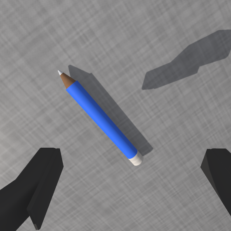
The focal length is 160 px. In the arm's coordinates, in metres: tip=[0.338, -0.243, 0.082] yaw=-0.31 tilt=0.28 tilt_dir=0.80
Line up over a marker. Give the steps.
Marker: pixel (101, 118)
Going straight down, the gripper lands at: (116, 123)
Offset right in the picture: about -0.015 m
Offset up in the picture: about 0.008 m
Picture right, in the arm's axes = (cos(yaw), sin(yaw)) = (cos(-0.31), sin(-0.31)) = (0.952, -0.305)
Picture up, in the arm's axes = (-sin(yaw), cos(yaw)) = (0.305, 0.952)
Move = offset right * picture right + offset up * picture up = -0.015 * (0.952, -0.305) + 0.008 * (0.305, 0.952) = (-0.012, 0.012) m
New position = tip + move = (0.338, -0.243) + (-0.012, 0.012) = (0.326, -0.231) m
Length of the move = sqrt((-0.012)^2 + 0.012^2) = 0.017 m
Lined up before moving (within 0.02 m)? 0.017 < 0.02, so yes
